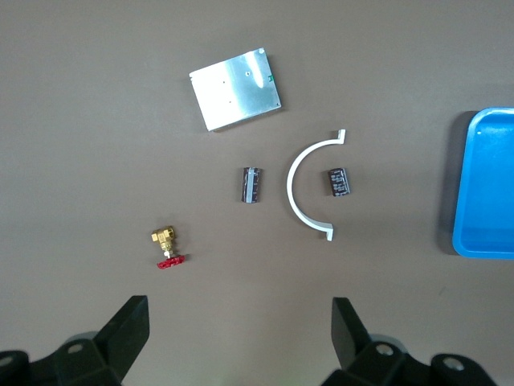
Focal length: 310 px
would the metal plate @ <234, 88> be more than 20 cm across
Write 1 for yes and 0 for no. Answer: 0
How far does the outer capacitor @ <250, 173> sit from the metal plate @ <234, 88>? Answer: 14.4 cm
